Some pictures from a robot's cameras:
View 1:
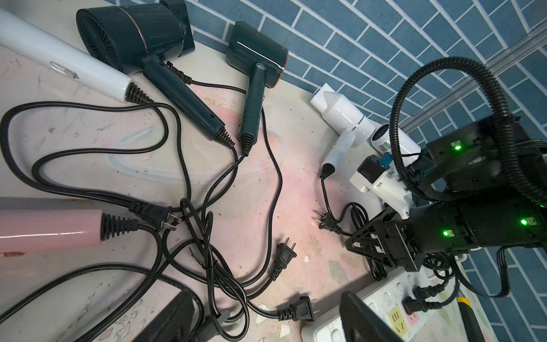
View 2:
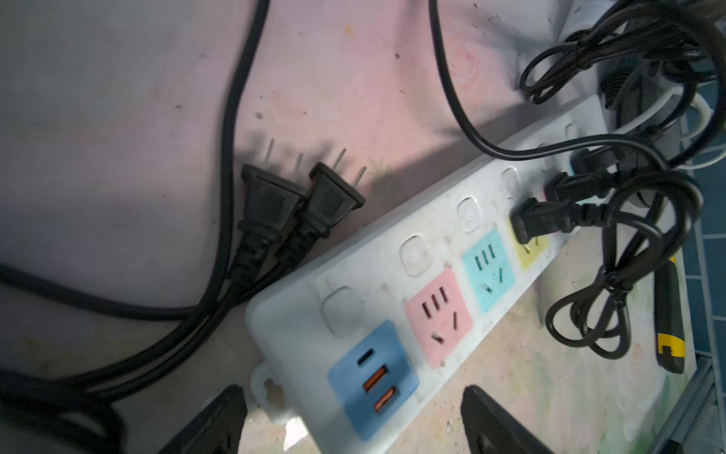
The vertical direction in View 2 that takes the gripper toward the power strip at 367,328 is up.
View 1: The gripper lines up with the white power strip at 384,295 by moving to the right.
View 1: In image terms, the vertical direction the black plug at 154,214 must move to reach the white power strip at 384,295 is down.
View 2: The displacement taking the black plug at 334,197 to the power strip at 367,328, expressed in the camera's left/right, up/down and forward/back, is 15 mm right, 51 mm down and 17 mm back.
